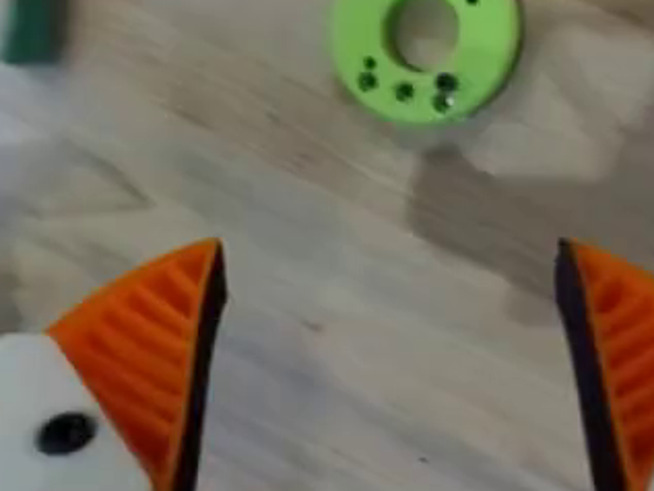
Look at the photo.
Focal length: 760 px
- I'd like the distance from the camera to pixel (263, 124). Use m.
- Approximately 0.405 metres.
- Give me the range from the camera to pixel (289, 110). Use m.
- Approximately 0.398 metres.
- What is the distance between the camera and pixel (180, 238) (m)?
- Approximately 0.436 metres.
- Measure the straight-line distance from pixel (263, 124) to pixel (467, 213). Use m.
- Approximately 0.118 metres.
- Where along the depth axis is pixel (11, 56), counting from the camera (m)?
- Approximately 0.415 metres.
